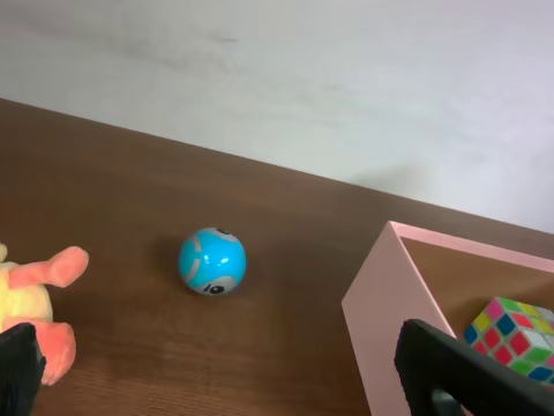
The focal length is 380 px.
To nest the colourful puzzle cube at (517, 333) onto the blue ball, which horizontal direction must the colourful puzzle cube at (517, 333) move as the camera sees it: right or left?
left
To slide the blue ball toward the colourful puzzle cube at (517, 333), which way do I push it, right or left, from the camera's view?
right
